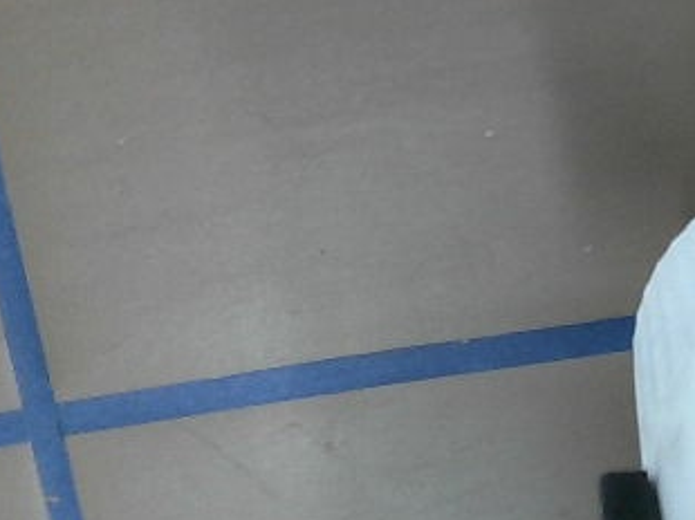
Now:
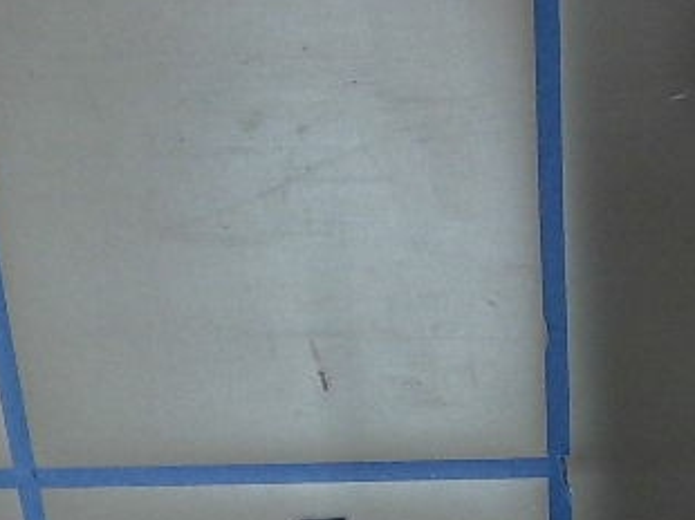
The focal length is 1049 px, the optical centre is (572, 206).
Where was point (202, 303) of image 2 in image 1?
out of view
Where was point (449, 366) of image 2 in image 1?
out of view
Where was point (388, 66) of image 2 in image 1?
hidden
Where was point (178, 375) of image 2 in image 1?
out of view
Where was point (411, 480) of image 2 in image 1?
out of view
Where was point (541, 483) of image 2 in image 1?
out of view
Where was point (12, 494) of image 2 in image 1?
out of view
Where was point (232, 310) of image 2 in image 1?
out of view
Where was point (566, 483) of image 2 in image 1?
out of view
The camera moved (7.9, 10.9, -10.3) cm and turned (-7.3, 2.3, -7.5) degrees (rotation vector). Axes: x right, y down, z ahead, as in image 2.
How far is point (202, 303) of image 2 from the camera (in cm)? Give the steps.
Match in image 1: out of view, so can't triangulate
Estimated depth ~ 44.4 cm
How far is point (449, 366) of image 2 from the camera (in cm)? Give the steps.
Match in image 1: out of view, so can't triangulate
Estimated depth ~ 45.2 cm
